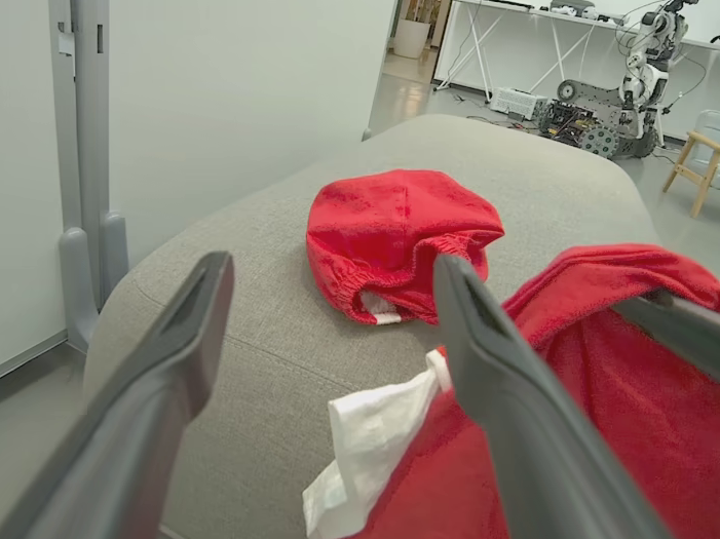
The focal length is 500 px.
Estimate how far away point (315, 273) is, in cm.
40.3
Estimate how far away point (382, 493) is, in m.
0.200
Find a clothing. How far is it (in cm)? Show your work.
Position in the image: (392, 219)
Edge pixels: (307, 248), (486, 244)
Size in the image = sqrt((486 - 307)**2 + (248 - 244)**2) = 179 px
Real size ~ 13.6 cm
Depth = focal length * real size / size in the image = 500 * 13.6 / 179 = 38.0 cm
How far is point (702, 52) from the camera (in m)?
3.152
